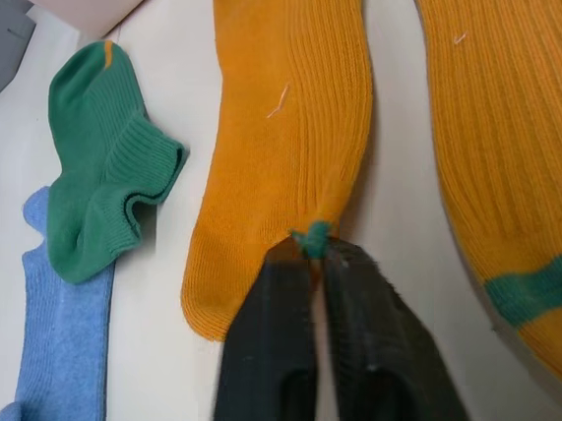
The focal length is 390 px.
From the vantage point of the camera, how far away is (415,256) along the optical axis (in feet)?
0.329

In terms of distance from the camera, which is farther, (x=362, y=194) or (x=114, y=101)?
(x=114, y=101)

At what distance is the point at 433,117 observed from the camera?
108mm

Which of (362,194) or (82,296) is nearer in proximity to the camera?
(362,194)

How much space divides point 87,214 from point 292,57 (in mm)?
127

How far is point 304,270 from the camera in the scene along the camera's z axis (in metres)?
0.077

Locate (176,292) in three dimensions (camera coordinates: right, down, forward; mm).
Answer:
(-42, 33, 155)

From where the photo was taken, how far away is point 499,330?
0.271 ft

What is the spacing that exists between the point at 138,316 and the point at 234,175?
0.074 meters

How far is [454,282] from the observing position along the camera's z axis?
9.2cm

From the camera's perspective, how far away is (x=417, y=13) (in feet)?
0.423

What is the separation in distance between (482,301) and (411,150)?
4.6 centimetres

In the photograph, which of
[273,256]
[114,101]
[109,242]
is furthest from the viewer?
[114,101]

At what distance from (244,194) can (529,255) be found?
9.4 centimetres

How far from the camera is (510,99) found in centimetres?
9.5

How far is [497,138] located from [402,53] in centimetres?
4.9

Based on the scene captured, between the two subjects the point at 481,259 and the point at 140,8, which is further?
the point at 140,8

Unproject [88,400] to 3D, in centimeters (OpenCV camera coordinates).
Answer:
(-8.1, 8.0, 16.0)

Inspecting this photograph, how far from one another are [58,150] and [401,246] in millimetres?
259

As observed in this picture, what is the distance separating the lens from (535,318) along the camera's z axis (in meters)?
0.076

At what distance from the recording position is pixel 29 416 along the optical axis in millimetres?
173

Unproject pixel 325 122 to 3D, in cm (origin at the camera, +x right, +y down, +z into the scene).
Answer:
(1.5, -3.0, 13.2)

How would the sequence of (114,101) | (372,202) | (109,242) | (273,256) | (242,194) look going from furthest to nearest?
1. (114,101)
2. (109,242)
3. (242,194)
4. (372,202)
5. (273,256)
